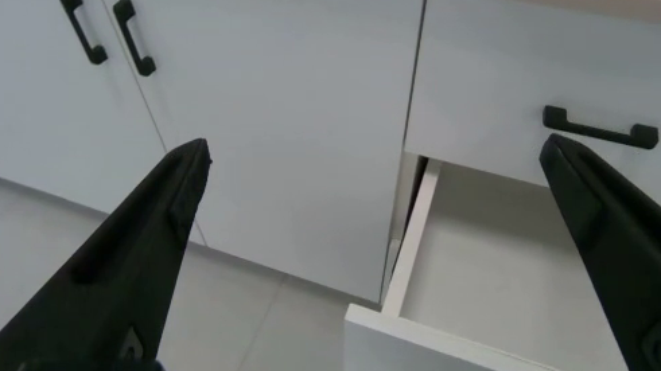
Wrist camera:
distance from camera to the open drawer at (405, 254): 0.478 m
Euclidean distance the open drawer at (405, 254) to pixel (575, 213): 0.375 m
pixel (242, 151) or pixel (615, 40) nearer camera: Pixel (615, 40)
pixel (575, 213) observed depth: 0.109 m
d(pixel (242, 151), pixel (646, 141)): 0.491 m
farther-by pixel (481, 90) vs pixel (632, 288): 0.353 m
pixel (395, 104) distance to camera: 0.489 m
